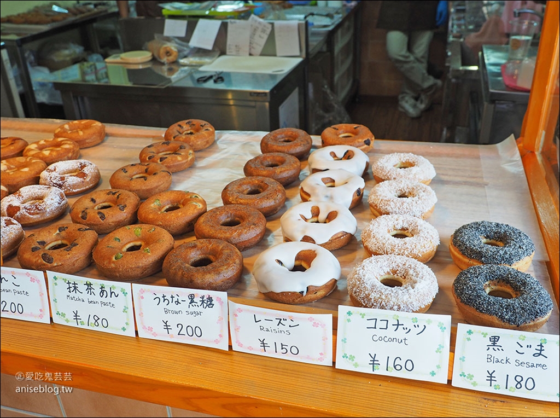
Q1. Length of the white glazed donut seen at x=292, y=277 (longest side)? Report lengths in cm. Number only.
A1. 8.1

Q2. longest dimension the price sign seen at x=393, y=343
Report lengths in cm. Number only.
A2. 9.1

